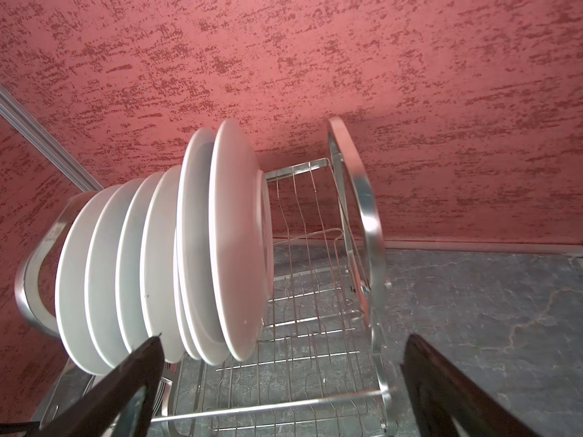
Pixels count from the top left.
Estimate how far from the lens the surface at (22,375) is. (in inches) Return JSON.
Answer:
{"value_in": 22}
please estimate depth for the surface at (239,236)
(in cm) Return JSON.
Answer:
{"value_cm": 17}
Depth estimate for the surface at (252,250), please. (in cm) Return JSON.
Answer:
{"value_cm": 19}
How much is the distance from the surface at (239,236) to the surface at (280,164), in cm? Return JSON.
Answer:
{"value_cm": 36}
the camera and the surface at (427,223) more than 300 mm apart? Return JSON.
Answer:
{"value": true}
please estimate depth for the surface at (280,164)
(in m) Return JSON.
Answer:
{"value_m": 0.51}
